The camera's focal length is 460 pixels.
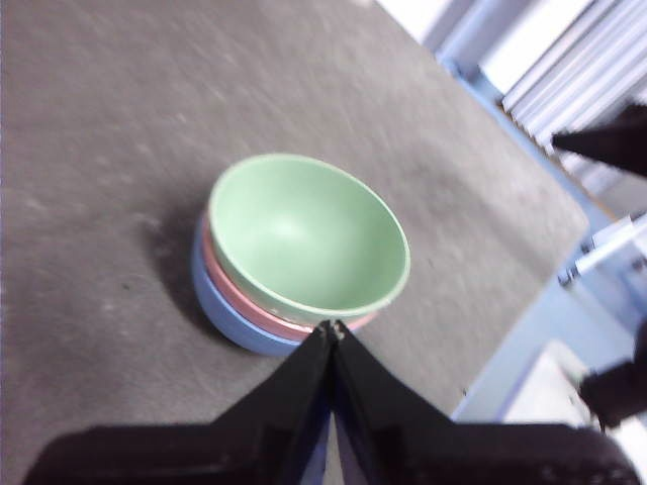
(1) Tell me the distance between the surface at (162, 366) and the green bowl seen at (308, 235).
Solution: 16.2 cm
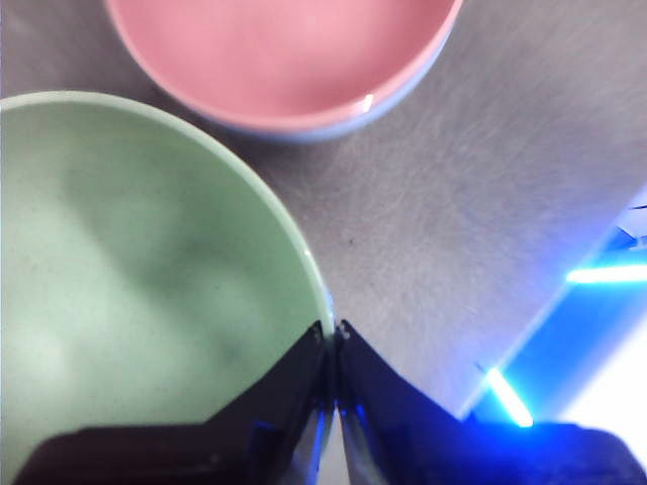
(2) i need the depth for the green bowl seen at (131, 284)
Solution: 17.2 cm
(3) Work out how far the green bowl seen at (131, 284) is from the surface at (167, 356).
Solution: 3.0 cm
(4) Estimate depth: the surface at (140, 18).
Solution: 19.8 cm
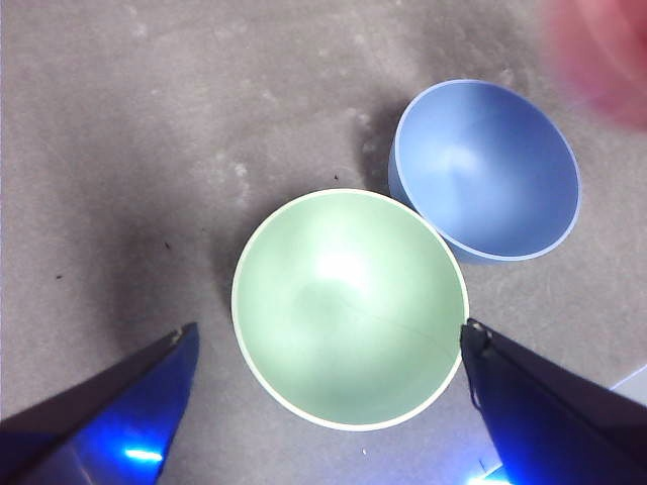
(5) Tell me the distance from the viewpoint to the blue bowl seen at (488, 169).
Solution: 40.5 cm
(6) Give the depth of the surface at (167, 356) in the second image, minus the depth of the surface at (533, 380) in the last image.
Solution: 9.6 cm
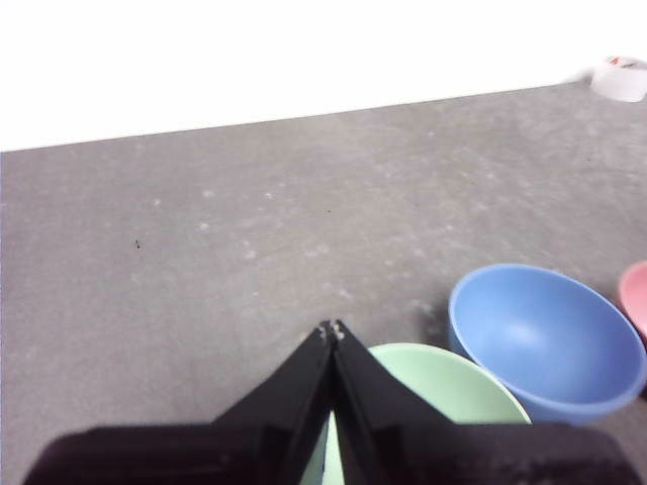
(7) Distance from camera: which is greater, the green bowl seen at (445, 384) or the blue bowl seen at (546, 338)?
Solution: the blue bowl
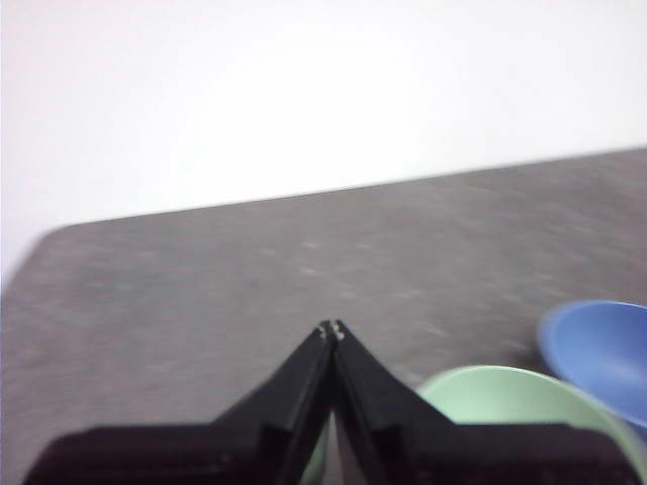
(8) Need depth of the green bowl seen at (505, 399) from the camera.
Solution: 36.7 cm
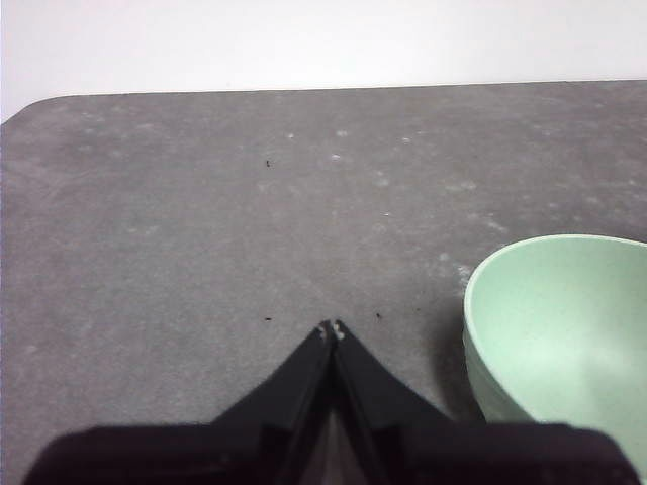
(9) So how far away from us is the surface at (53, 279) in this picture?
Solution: 33.7 cm
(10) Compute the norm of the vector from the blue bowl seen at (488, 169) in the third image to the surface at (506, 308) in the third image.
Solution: 12.2 cm
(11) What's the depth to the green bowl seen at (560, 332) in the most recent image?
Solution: 26.8 cm
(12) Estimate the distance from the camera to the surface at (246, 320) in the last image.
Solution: 30.5 cm
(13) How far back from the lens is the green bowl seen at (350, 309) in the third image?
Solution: 35.4 cm
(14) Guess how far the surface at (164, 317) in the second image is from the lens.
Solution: 17.4 cm
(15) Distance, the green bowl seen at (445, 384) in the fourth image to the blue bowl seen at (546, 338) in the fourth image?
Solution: 14.0 cm
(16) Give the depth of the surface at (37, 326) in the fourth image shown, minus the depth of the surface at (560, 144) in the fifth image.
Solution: -49.9 cm
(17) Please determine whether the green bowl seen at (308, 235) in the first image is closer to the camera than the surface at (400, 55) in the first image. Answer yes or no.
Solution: yes
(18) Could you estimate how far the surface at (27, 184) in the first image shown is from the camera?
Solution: 36.6 cm
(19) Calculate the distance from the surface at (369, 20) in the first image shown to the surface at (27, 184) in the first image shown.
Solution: 77.8 cm
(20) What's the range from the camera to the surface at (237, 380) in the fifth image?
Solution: 46.6 cm
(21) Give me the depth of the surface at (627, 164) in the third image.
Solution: 47.0 cm
